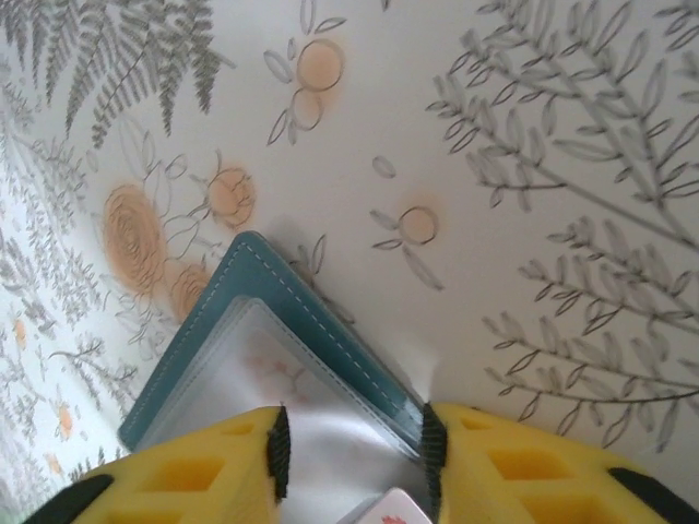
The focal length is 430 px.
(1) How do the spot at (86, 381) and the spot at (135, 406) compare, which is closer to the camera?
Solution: The spot at (135, 406).
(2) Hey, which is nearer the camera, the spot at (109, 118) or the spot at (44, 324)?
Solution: The spot at (109, 118).
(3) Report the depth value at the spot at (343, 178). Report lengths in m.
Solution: 0.10m.
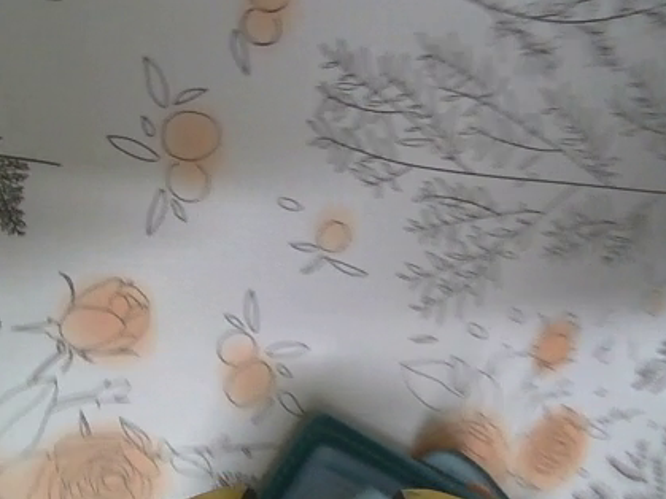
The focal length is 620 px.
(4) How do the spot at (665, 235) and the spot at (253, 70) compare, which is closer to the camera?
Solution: The spot at (253, 70).
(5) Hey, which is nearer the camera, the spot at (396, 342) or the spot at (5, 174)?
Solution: The spot at (5, 174).
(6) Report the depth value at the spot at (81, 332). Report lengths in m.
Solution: 0.13m.
